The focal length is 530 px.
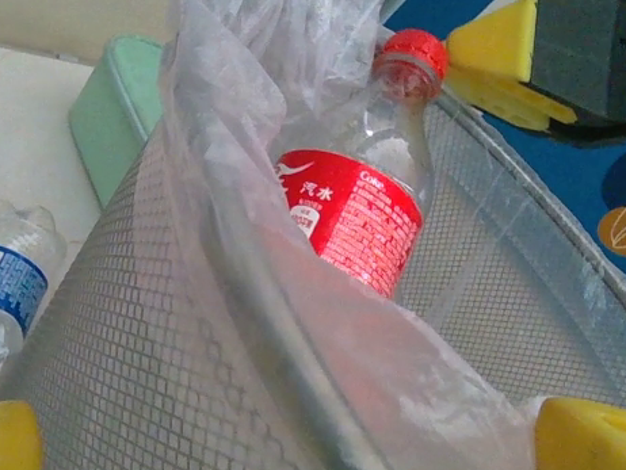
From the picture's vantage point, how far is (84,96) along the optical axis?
1.539 feet

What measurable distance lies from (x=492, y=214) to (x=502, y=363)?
0.082m

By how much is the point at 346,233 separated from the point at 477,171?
14.5cm

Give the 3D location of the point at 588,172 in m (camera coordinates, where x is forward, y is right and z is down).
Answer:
(0.681, 0.341, -0.077)

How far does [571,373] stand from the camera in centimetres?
28.0

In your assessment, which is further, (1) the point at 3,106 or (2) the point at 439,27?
(2) the point at 439,27

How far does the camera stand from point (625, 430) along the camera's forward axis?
80 mm

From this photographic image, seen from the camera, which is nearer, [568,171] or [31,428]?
[31,428]

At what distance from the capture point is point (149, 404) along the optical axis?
4.34 inches

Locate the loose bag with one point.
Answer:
(248, 54)

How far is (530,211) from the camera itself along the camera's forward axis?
0.973ft

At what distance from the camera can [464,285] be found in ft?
1.014

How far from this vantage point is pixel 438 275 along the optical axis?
0.312 meters

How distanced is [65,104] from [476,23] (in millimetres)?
415

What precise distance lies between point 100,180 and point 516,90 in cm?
34.9

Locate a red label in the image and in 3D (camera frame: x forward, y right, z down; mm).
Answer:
(363, 210), at (182, 17, -8)

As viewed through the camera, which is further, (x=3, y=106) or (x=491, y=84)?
(x=3, y=106)

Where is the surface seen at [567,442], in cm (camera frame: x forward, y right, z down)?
(8.7, 4.0, 3.3)

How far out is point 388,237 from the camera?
0.185 metres
